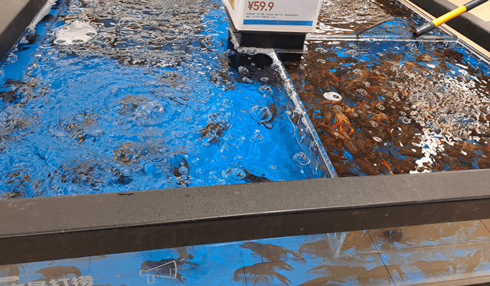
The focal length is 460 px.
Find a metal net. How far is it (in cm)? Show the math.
Pixel: (389, 30)
Endpoints: (357, 34), (413, 27)
Size in pixels = sqrt((413 - 357)**2 + (34 - 27)**2) = 56 px
True size ~ 24.2 cm
Depth = focal length * true size / size in pixels = 460 * 24.2 / 56 = 198.8 cm
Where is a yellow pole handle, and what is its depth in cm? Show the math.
Pixel: (449, 15)
Endpoints: (433, 24), (465, 7)
Size in pixels = sqrt((465 - 433)**2 + (24 - 7)**2) = 36 px
True size ~ 14.9 cm
Depth = focal length * true size / size in pixels = 460 * 14.9 / 36 = 190.4 cm
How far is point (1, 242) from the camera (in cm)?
90.7
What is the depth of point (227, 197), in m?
0.997
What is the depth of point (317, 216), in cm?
100.2
